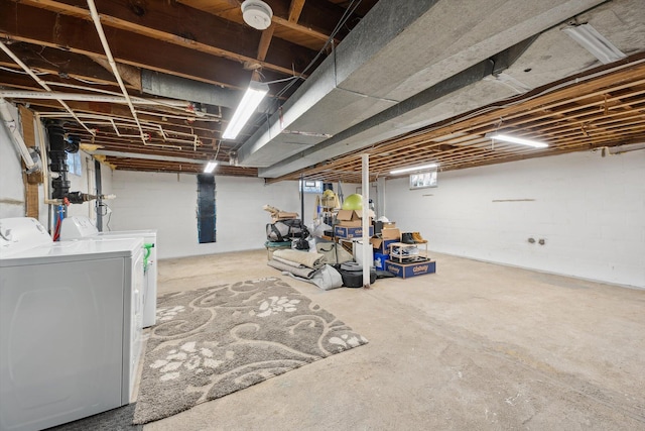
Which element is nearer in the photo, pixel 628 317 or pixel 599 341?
pixel 599 341

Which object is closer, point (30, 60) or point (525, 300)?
point (30, 60)

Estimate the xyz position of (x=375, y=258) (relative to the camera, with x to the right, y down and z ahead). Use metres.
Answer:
(1.16, 0.95, 5.48)

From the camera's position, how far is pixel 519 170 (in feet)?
19.0

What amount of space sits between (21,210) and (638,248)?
28.0 ft

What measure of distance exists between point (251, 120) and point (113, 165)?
4768 millimetres

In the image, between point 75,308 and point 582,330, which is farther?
point 582,330

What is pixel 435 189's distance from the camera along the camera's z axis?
302 inches

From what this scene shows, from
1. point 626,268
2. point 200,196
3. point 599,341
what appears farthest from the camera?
point 200,196

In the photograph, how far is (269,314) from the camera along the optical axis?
126 inches

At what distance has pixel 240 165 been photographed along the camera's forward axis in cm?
490

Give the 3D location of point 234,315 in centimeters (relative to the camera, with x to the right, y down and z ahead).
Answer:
(-112, 126, 315)

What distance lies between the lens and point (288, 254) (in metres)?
5.42

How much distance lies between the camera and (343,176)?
26.9 ft

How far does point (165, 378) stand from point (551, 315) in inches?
171

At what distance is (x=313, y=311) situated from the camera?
3277 millimetres

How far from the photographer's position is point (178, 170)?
6.98 m

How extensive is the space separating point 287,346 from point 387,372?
3.16 ft

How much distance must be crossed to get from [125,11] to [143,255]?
1.85 meters

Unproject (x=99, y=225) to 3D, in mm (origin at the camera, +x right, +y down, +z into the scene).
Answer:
(-4580, 207, 5109)

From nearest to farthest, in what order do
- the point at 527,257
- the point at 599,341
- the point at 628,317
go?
the point at 599,341
the point at 628,317
the point at 527,257

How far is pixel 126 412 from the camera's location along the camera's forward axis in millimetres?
1681

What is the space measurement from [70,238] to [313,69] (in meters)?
2.95
